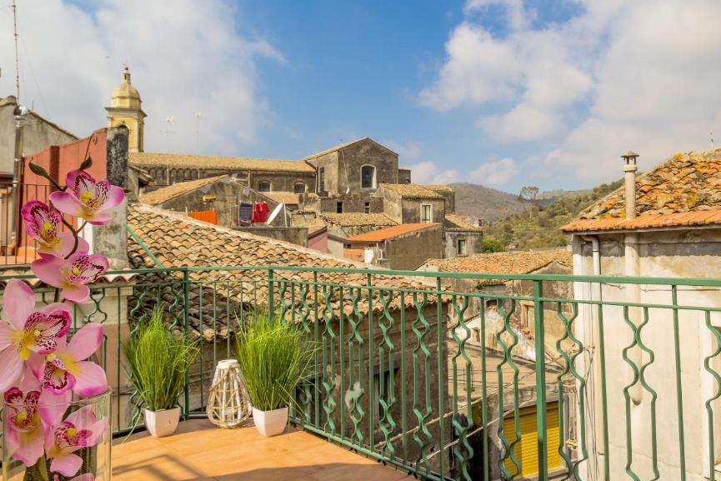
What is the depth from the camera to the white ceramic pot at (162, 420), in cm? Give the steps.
Edges: (144, 418), (180, 418)
Real span parallel to the image plane ≈ 24.9 cm
Span in the image = 180 - 144 = 36 px
Focal length ≈ 590 px
Distance from the camera = focal length * real span / span in the image = 590 * 24.9 / 36 = 408.1 cm
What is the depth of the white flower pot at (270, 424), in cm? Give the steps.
Edges: (252, 419), (288, 419)
Real span parallel to the image plane ≈ 24.5 cm
Span in the image = 288 - 252 = 36 px
Distance from the camera = focal length * real span / span in the image = 590 * 24.5 / 36 = 401.5 cm
